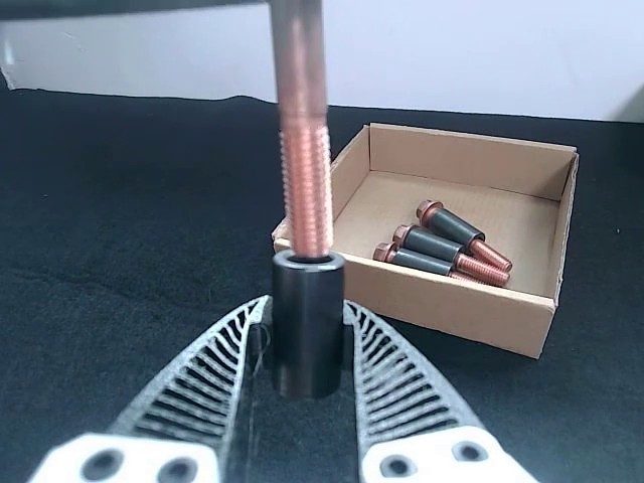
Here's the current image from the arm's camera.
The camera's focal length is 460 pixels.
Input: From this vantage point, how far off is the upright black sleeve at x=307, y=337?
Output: About 11.5 cm
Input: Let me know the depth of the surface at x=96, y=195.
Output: About 44.7 cm
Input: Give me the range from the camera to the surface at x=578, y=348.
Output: About 25.3 cm
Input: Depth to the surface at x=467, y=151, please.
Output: About 35.9 cm
